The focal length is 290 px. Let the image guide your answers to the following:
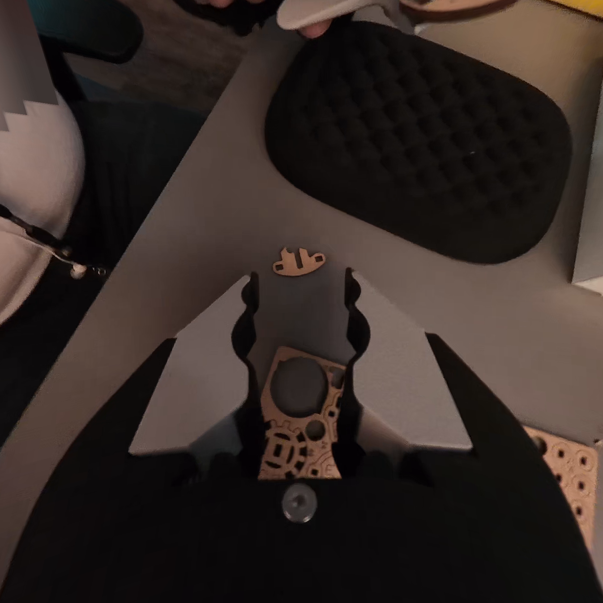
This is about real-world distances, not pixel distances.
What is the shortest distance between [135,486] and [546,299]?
0.707 ft

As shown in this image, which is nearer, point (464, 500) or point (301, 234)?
point (464, 500)

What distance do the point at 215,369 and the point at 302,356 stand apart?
3.26 inches

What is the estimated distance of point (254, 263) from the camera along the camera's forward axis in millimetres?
171

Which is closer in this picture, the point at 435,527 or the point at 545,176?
the point at 435,527

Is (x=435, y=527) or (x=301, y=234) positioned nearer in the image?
(x=435, y=527)

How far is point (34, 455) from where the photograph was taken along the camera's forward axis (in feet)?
0.484

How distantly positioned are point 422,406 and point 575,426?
0.156m

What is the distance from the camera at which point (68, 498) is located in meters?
0.055

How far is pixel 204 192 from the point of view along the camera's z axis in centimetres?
17.8

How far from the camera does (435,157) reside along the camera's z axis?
16.8 cm

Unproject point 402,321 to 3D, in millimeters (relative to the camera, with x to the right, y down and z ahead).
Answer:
(35, 7, 99)

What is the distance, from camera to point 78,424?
0.151 metres

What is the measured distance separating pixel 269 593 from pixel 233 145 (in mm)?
205

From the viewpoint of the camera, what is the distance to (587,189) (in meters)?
0.184

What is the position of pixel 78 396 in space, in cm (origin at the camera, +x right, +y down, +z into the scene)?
(-11.6, 4.9, 15.4)

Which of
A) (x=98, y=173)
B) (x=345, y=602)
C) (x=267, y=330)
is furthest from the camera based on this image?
(x=98, y=173)

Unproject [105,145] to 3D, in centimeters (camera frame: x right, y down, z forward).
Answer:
(-21.3, -17.0, 31.6)

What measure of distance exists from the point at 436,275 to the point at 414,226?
3.3cm

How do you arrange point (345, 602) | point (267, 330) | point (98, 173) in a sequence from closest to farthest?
point (345, 602)
point (267, 330)
point (98, 173)

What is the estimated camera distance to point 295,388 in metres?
0.158

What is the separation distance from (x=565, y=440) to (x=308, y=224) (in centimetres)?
18.4

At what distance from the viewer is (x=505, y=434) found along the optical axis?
0.212ft
